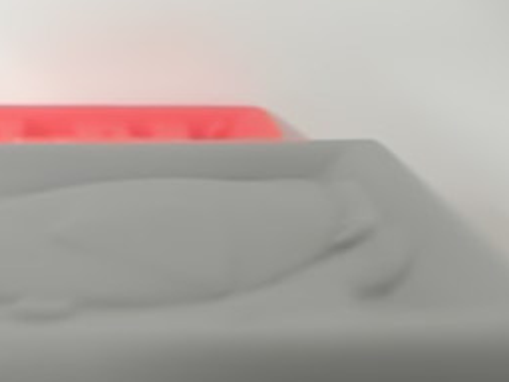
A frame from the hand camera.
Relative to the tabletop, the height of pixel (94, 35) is 0.0 inches.
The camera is 6.4 inches above the tabletop.
